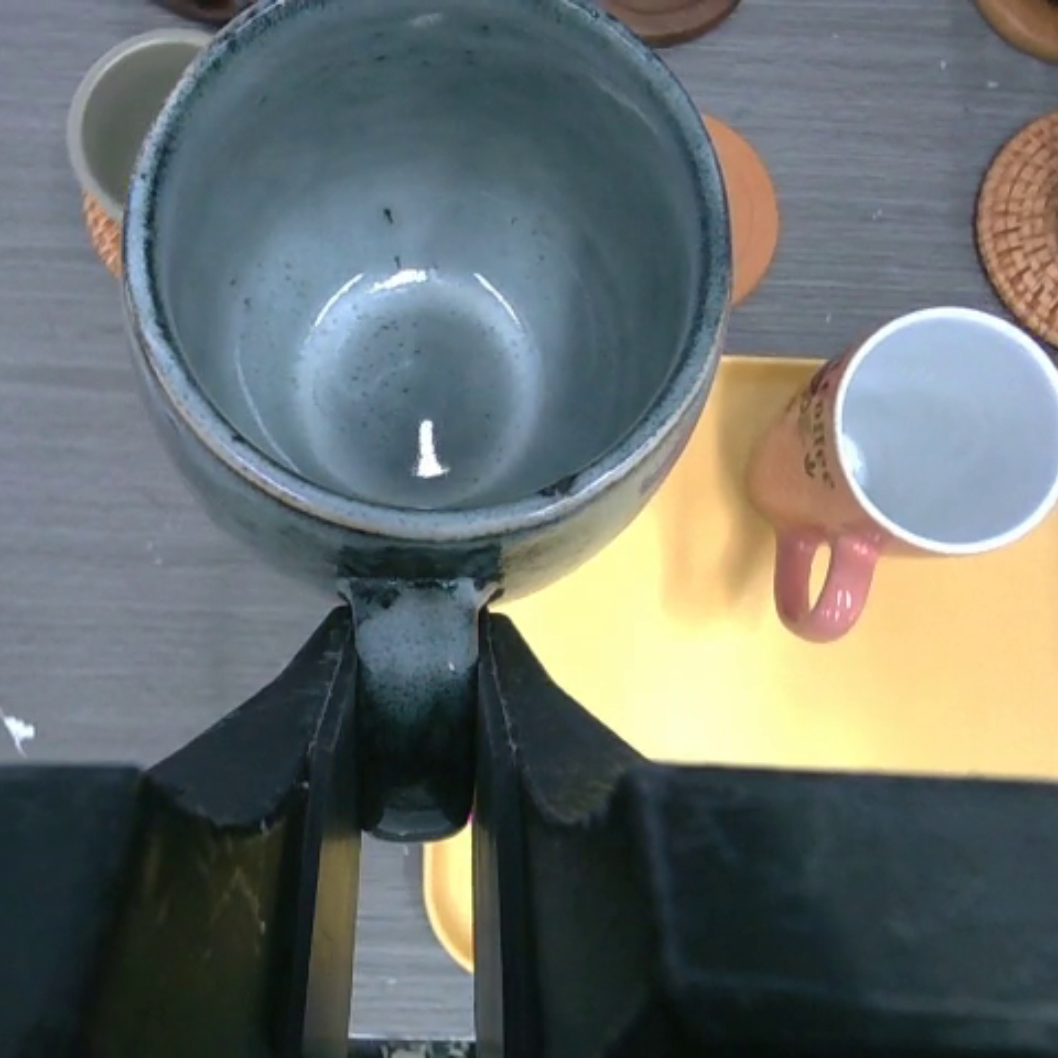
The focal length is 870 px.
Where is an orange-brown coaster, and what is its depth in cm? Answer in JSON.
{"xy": [1032, 181], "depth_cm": 33.5}
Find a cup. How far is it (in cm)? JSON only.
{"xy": [924, 441], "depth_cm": 28.0}
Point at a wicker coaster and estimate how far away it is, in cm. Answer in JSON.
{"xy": [754, 210], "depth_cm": 32.8}
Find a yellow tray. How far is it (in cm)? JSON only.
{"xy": [984, 666], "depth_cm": 31.8}
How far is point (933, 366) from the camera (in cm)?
25.5
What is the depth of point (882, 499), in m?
0.302
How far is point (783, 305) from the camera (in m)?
0.332
